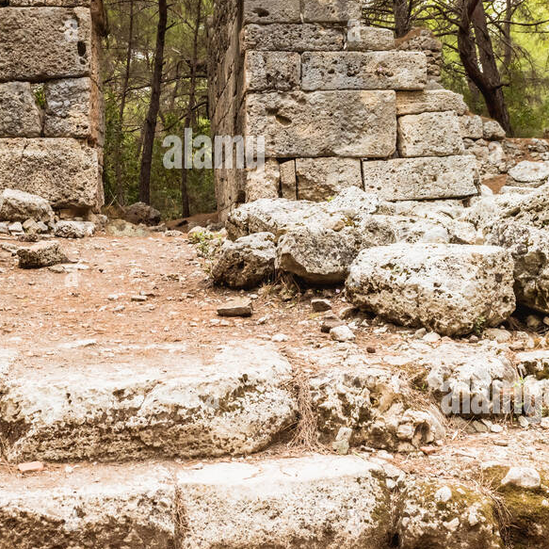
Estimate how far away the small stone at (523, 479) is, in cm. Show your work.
Edges: (500, 480), (540, 485)
Physical size ≈ 11.4 cm
Size in pixels = √((540 - 500)² + (485 - 480)²) = 40 px
Focal length ≈ 700 px
Depth = focal length · physical size / size in pixels = 700 · 11.4 / 40 = 199.5 cm
